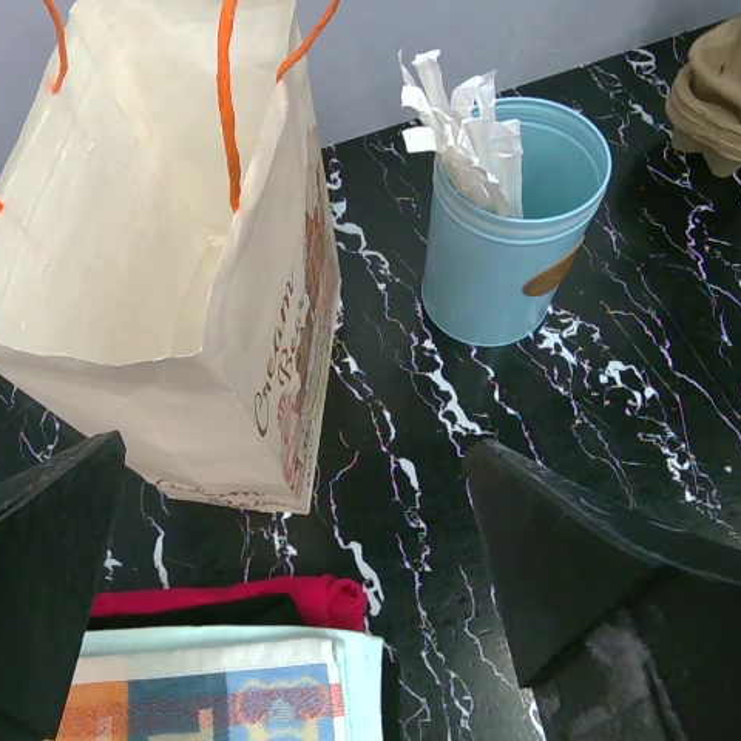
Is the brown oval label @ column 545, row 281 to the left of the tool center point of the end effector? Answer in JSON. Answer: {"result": false}
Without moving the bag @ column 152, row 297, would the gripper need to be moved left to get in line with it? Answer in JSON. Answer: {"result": true}
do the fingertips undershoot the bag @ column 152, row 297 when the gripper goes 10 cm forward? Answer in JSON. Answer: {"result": true}
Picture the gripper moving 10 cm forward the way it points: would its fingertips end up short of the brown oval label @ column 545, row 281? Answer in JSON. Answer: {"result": true}
